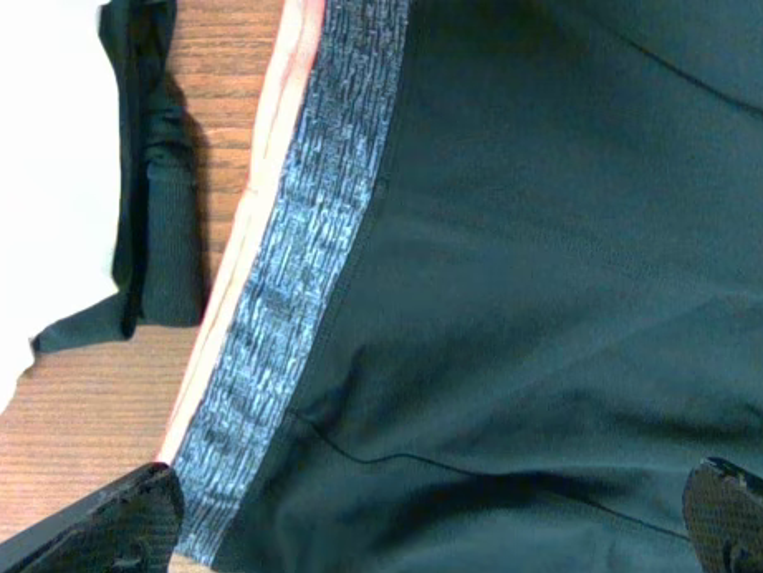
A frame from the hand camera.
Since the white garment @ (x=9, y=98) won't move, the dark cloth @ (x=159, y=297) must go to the left in the image to meet it.
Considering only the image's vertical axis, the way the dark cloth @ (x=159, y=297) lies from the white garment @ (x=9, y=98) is down.
